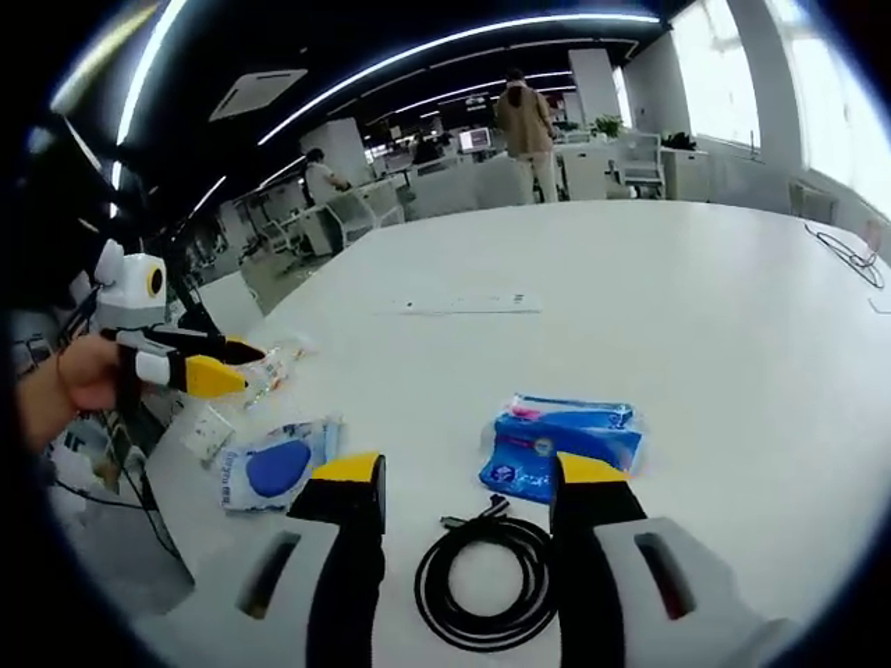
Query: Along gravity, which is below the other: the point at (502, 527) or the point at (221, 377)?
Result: The point at (502, 527)
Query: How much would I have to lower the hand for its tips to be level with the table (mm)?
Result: 132 millimeters
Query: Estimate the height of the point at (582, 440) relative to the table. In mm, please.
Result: 22 millimeters
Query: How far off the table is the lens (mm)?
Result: 250 millimeters
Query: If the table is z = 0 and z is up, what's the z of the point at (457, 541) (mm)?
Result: 16 millimeters
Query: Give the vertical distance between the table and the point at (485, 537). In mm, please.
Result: 0 millimeters
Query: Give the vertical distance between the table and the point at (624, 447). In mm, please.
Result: 28 millimeters
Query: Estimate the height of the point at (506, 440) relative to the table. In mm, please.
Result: 18 millimeters
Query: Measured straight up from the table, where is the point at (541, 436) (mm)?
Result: 20 millimeters
